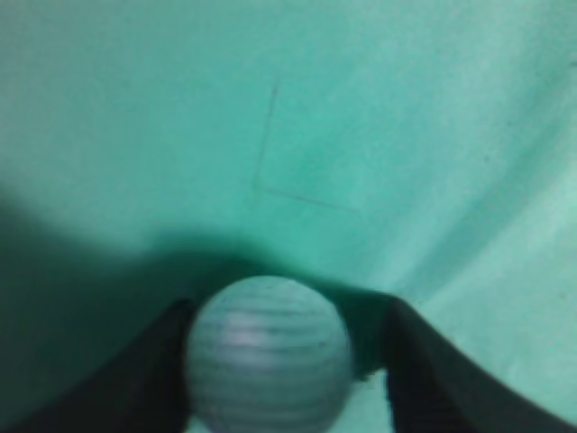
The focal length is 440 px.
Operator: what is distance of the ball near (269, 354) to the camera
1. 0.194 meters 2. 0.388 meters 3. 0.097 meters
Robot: 3
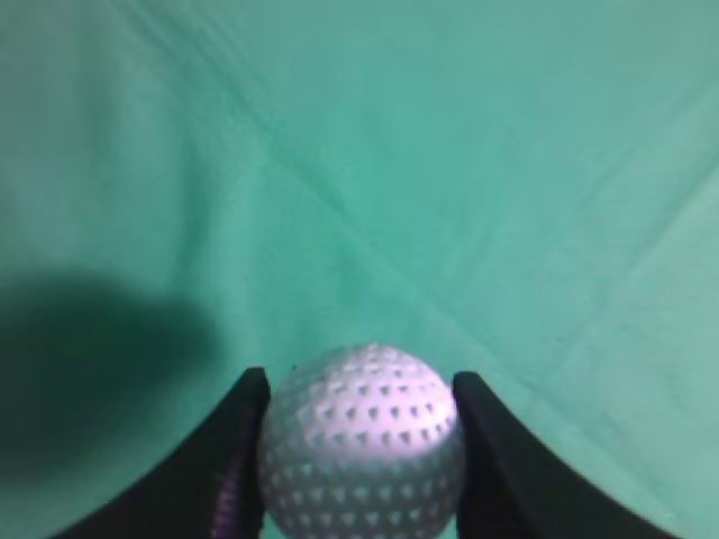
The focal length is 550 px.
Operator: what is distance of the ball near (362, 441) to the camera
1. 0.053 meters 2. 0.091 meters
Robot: 2
